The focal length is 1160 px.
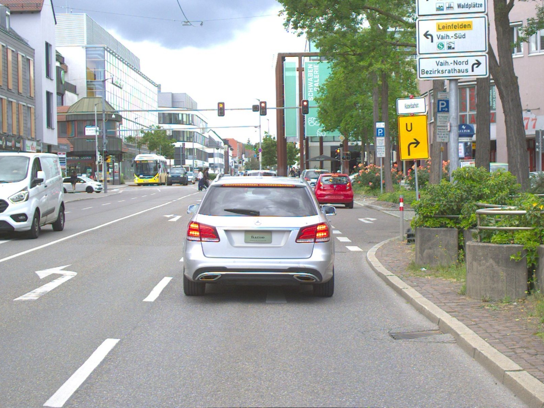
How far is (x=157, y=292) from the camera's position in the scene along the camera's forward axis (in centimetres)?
1453

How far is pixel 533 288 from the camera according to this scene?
41.1 ft

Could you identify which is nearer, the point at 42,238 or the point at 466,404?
the point at 466,404

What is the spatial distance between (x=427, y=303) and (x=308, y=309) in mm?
1328

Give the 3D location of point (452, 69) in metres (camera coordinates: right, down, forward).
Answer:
(3.83, -2.83, 24.65)

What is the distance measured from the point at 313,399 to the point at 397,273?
918 centimetres

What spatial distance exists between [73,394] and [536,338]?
416cm

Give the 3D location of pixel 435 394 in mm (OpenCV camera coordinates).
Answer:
(1142, 1326, 8152)

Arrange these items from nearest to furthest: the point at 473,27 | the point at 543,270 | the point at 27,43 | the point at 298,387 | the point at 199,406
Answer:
1. the point at 199,406
2. the point at 298,387
3. the point at 543,270
4. the point at 473,27
5. the point at 27,43

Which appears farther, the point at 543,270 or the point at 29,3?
the point at 29,3

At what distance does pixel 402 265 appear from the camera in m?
18.3

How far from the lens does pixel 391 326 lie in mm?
11651

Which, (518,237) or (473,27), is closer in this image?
(518,237)

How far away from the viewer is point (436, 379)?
861cm

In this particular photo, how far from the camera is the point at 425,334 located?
1119 centimetres

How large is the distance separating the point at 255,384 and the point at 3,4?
59.0 m

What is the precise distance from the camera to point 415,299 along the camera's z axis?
13.8 meters

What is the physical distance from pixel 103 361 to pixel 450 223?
8.88 m

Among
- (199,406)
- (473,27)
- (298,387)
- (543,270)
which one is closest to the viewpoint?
(199,406)

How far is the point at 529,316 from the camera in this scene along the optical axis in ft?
37.3

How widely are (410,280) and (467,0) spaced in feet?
34.4

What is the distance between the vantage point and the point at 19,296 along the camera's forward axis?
45.5 ft

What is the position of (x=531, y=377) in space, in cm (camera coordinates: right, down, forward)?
(182, 121, 816)
